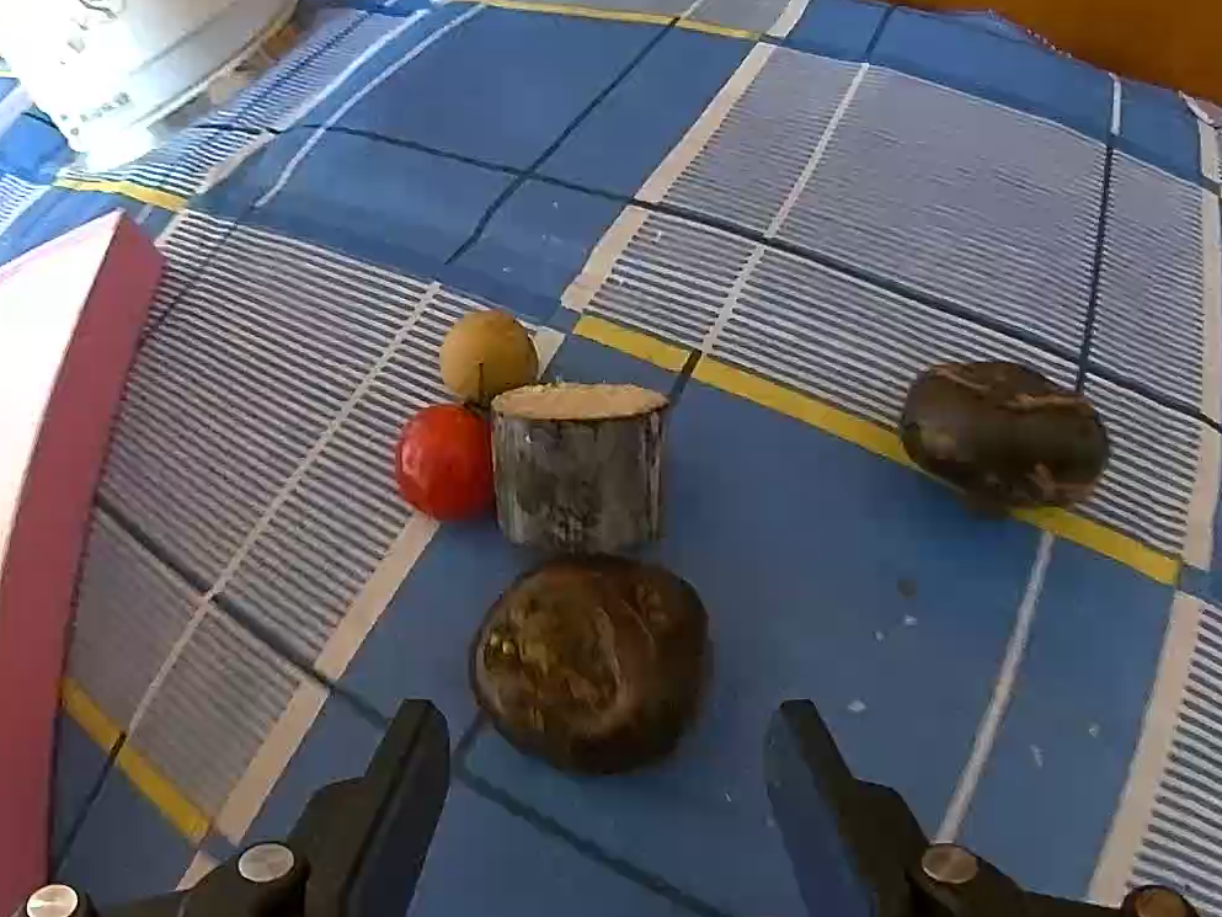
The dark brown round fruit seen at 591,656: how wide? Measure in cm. 4.3
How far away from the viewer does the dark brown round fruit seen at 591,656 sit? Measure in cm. 13.2
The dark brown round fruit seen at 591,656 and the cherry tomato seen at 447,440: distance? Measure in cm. 5.8
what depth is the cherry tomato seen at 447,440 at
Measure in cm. 15.9
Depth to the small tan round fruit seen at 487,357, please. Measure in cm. 16.9
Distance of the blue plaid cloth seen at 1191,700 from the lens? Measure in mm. 127
